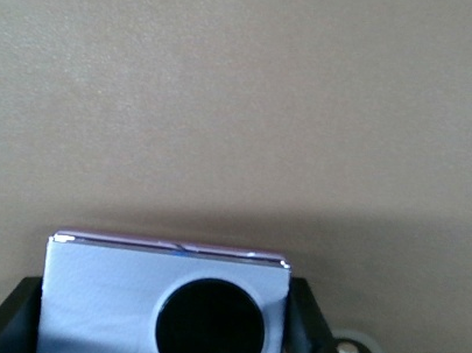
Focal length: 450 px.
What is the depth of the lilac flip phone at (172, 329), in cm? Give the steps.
Physical span ~ 7.1 cm
Edge pixels: (40, 317), (281, 339)
Span in pixels = sqrt((281 - 40)**2 + (339 - 317)**2) = 242 px
Depth = focal length * physical span / span in pixels = 450 * 7.1 / 242 = 13.2 cm
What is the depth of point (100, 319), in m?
0.132
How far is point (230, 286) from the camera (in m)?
0.131
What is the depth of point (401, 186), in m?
0.157
